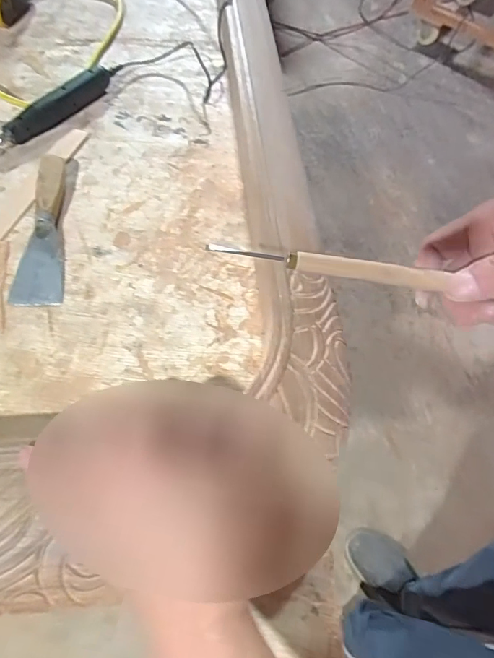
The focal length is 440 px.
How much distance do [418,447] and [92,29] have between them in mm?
1211

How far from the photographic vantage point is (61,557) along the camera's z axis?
268 millimetres

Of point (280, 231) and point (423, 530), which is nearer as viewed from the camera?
point (280, 231)

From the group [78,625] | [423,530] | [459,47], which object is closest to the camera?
[78,625]

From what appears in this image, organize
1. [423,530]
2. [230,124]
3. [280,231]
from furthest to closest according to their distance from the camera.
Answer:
[423,530], [230,124], [280,231]

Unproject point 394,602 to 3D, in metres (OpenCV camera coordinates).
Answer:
(0.317, 0.591, 0.998)

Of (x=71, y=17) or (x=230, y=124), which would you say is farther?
(x=71, y=17)

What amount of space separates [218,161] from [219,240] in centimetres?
11.3

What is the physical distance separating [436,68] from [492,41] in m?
0.27

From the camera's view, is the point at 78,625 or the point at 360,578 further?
the point at 360,578

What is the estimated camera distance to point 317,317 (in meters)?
0.36

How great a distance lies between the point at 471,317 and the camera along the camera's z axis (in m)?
0.30

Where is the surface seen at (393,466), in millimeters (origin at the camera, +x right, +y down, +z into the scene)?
(391, 366, 1227)

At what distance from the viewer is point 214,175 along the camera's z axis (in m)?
0.47

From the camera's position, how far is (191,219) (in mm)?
440

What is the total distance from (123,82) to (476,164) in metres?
1.90

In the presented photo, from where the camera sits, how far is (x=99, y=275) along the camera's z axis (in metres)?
0.40

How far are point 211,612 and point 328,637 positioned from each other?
132mm

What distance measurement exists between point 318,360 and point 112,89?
43.1cm

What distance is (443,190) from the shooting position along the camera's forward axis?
1.88 m

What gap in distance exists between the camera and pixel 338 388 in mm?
344

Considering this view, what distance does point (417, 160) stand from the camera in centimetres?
192.4

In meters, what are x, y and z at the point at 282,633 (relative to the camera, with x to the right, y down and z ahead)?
(0.021, 0.192, 0.288)
